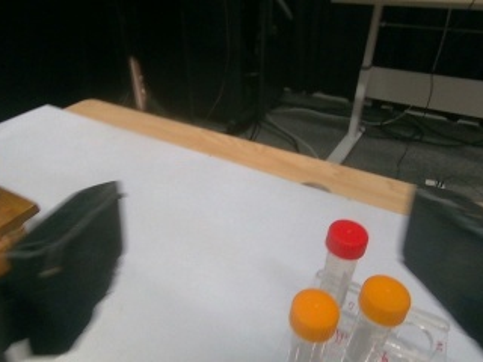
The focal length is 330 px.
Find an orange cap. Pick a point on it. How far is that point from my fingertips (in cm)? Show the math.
Where the fingertips would meet: at (254, 205), depth ≈ 11.2 cm
Orange cap: at (314, 312), depth ≈ 14.1 cm
Forward = object depth - fingertip depth = 14.1 - 11.2 = 2.9 cm
Right of the fingertips ≈ 2.8 cm
Down from the fingertips ≈ 4.9 cm
Straight-line distance = sqrt(forward^2 + right^2 + down^2) = sqrt(2.9^2 + 2.8^2 + 4.9^2) = 6.3 cm
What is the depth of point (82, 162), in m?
0.476
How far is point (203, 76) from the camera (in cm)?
157.2
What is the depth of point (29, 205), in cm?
26.3
